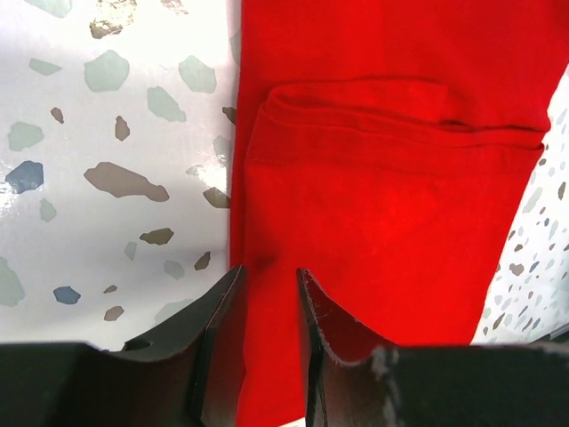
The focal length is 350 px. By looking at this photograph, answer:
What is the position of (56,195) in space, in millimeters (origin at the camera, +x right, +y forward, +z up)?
(-85, 124, 8)

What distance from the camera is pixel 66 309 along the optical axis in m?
0.14

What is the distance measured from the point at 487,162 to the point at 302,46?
0.15 metres

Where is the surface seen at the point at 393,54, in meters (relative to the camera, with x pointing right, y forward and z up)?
(0.049, 0.163, 0.077)

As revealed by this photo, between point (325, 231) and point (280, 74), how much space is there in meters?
0.08

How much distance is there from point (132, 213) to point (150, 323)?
0.06 m

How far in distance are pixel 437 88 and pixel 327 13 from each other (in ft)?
0.25

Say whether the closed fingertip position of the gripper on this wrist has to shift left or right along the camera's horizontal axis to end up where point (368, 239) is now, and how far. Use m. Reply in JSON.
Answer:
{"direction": "right", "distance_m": 0.052}

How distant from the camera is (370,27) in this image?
0.15 metres

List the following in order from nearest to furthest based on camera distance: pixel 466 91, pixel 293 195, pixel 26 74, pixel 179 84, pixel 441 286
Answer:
pixel 26 74 < pixel 179 84 < pixel 293 195 < pixel 466 91 < pixel 441 286

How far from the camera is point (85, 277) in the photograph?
13.9 cm

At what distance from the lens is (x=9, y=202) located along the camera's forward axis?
0.12m

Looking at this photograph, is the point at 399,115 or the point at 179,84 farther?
the point at 399,115

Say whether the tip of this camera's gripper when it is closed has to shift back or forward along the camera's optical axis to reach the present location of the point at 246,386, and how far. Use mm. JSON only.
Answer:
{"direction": "forward", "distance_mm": 36}

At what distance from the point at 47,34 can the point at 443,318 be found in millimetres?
284

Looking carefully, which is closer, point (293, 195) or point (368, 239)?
point (293, 195)

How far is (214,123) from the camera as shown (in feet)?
0.47

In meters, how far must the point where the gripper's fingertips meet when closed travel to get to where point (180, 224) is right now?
0.04

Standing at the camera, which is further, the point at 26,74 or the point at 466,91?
the point at 466,91

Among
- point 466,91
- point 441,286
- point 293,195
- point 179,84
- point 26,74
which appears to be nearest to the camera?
point 26,74

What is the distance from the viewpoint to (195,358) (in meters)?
0.07

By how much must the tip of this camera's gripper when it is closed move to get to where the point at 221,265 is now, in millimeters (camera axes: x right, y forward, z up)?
(-25, 20, 1)

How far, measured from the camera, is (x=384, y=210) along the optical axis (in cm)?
19.2

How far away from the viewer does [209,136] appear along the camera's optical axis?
0.14 meters

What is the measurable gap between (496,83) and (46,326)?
26.2 cm

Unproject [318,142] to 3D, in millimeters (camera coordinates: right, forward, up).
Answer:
(13, 158, 33)

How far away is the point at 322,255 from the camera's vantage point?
0.18 meters
